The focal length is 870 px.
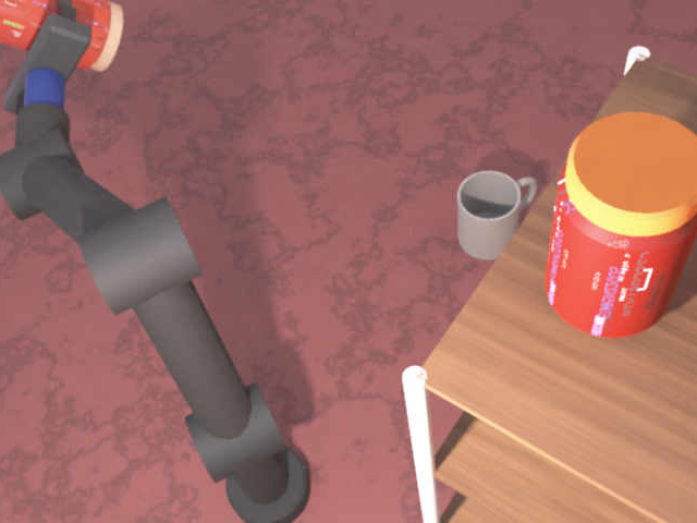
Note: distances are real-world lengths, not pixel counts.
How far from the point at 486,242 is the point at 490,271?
0.62 m

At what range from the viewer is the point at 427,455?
0.51 metres

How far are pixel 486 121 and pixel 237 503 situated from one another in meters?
0.63

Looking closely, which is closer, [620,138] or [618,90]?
[620,138]

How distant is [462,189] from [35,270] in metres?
0.59

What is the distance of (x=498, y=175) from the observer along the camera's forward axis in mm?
1073

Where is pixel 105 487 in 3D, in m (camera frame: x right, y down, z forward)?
(-0.283, 0.263, 1.003)

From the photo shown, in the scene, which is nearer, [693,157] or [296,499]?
[693,157]

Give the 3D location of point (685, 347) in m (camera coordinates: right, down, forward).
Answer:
(0.162, 0.041, 0.425)

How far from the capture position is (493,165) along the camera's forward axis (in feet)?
3.89

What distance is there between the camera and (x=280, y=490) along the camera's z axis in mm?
925

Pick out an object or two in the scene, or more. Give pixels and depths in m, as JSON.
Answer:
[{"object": "jar", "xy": [32, 15], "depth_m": 0.918}, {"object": "mug", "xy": [490, 204], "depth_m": 1.127}]

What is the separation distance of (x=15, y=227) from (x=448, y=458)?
2.892 ft

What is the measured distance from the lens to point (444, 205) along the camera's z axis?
1160 millimetres

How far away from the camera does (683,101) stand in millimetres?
505

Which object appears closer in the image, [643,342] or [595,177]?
[595,177]

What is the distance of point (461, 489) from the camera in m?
0.54

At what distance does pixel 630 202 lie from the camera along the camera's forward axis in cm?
34.9
